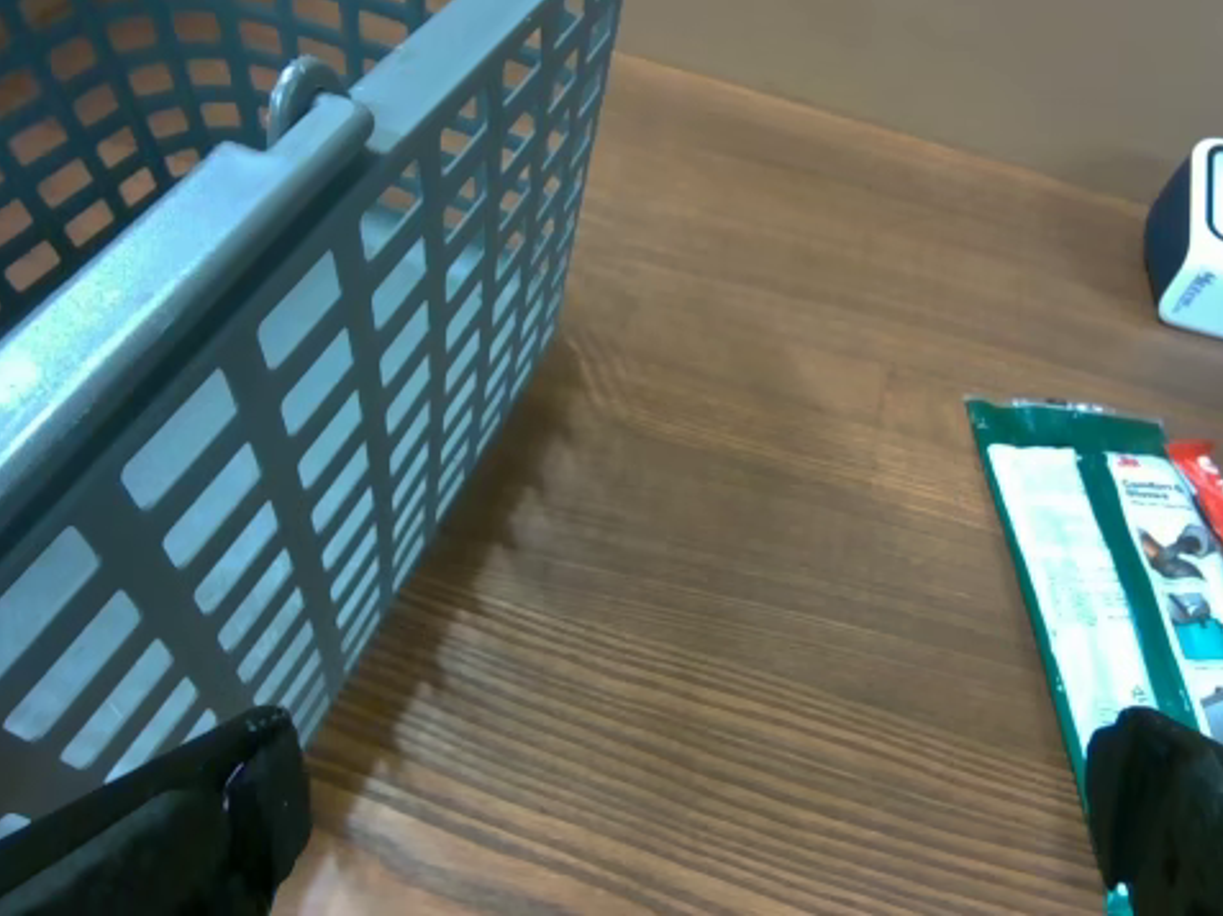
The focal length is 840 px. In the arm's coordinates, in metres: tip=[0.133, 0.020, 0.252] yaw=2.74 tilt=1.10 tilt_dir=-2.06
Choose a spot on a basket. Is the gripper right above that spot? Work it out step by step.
Basket: pixel (232, 247)
Going straight down, the gripper lands: below the image
Gap right in the image ≈ -0.076 m
Gap up in the image ≈ 0.073 m
Image right, in the arm's axes = (cos(yaw), sin(yaw)) = (cos(2.74), sin(2.74)) = (-0.920, 0.391)
Image up, in the arm's axes = (-sin(yaw), cos(yaw)) = (-0.391, -0.920)
Move = gap right × image right + gap up × image up = -0.076 × (-0.920, 0.391) + 0.073 × (-0.391, -0.920) = (0.041, -0.097) m
Target = tip + move = (0.133, 0.020) + (0.041, -0.097) = (0.174, -0.077) m
Distance to move = √(0.041² + (-0.097)²) = 0.105 m
Lined up (within 0.02 m)? 0.105 ≥ 0.02, so no
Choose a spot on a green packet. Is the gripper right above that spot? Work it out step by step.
Green packet: pixel (1144, 632)
Going straight down, the gripper lands: below the image
Gap right in the image ≈ 0.275 m
Gap up in the image ≈ 0.153 m
Image right, in the arm's axes = (cos(yaw), sin(yaw)) = (cos(2.74), sin(2.74)) = (-0.920, 0.391)
Image up, in the arm's axes = (-sin(yaw), cos(yaw)) = (-0.391, -0.920)
Move = gap right × image right + gap up × image up = 0.275 × (-0.920, 0.391) + 0.153 × (-0.391, -0.920) = (-0.313, -0.033) m
Target = tip + move = (0.133, 0.020) + (-0.313, -0.033) = (-0.180, -0.013) m
Distance to move = √((-0.313)² + (-0.033)²) = 0.315 m
Lined up (within 0.02 m)? 0.315 ≥ 0.02, so no
